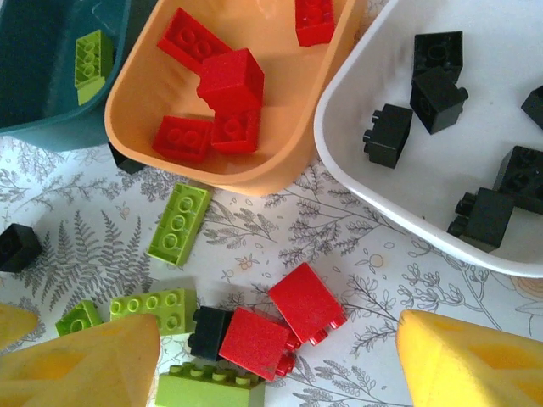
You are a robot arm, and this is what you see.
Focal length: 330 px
Query: Reading the picture downward from its upper edge, which comes last, the lime green brick at x=189, y=386 or the eight-stud lime brick at x=172, y=243?
Result: the lime green brick
Query: When handing tools across in bottom-to-top image order, which of the eight-stud lime brick at x=172, y=243 or the lime green brick at x=189, y=386 passes over first?
Result: the lime green brick
Query: Compared with the spot now at the image centre, does the lime green brick at x=189, y=386 slip out of the picture later or earlier when the camera turns left?
Result: later
